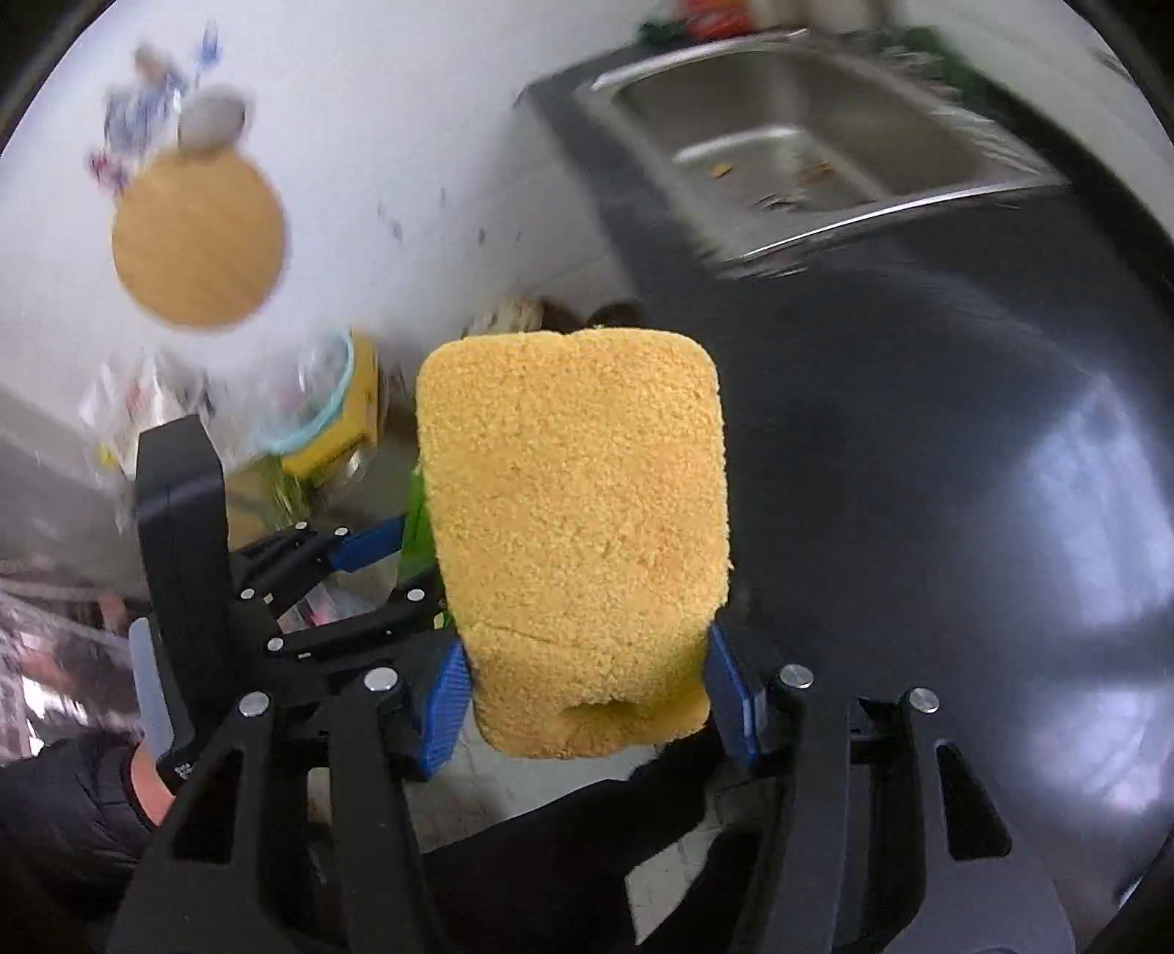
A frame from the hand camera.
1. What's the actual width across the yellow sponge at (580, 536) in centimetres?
~6.4 centimetres
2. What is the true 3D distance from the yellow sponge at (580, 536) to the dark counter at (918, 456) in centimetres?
~16.8 centimetres
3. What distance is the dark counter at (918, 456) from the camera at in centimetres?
~16.3 centimetres
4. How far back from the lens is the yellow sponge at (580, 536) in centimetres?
~8.9 centimetres
